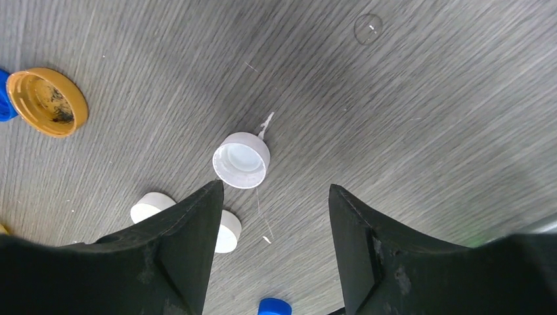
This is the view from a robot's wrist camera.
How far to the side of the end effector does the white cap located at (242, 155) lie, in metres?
0.019 m left
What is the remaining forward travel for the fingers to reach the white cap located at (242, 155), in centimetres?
Roughly 2.4 cm
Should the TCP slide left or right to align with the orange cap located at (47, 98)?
Left
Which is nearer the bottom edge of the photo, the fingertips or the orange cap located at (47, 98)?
The fingertips
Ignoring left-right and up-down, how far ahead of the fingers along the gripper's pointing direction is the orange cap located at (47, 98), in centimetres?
Roughly 5.6 cm
